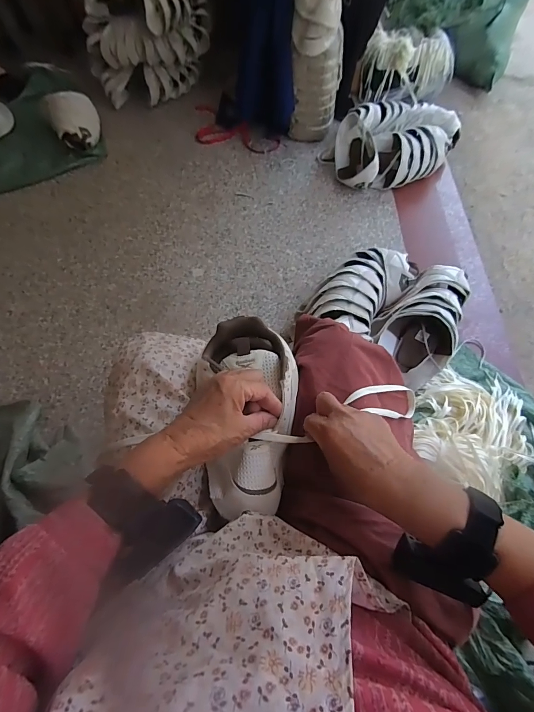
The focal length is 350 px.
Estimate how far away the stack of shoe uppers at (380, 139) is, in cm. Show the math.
Edge pixels: (318, 157), (445, 161)
Actual size ≈ 42.3 cm
Size in pixels = sqrt((445 - 318)^2 + (161 - 157)^2) = 127 px
Distance = focal length * actual size / size in pixels = 350 * 42.3 / 127 = 116.6 cm
